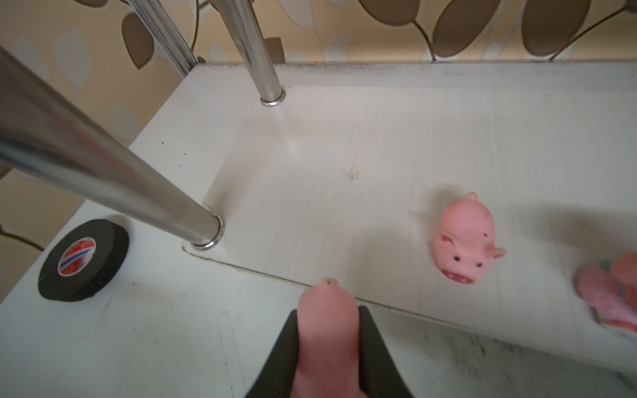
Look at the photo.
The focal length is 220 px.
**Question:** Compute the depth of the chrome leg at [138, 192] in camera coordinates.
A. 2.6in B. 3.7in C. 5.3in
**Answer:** C

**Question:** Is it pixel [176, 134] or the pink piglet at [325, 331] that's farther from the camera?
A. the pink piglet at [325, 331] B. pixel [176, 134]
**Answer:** B

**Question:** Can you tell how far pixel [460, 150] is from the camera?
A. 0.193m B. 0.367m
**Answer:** A

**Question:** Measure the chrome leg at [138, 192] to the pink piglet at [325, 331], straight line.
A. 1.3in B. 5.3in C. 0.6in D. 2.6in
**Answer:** B

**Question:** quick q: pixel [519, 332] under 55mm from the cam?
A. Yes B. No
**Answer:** B

